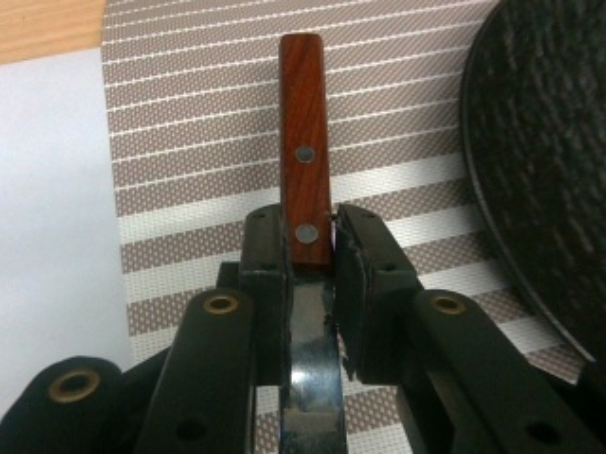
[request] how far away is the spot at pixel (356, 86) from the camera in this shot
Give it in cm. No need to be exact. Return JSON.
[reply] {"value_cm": 18}
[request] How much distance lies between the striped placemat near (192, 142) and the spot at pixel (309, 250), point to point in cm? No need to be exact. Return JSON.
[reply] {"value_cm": 10}
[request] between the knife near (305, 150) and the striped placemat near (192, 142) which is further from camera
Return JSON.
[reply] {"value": "striped placemat"}
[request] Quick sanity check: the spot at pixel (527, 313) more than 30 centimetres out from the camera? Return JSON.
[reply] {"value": false}
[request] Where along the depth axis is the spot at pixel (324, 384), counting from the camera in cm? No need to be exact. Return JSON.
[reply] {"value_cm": 8}
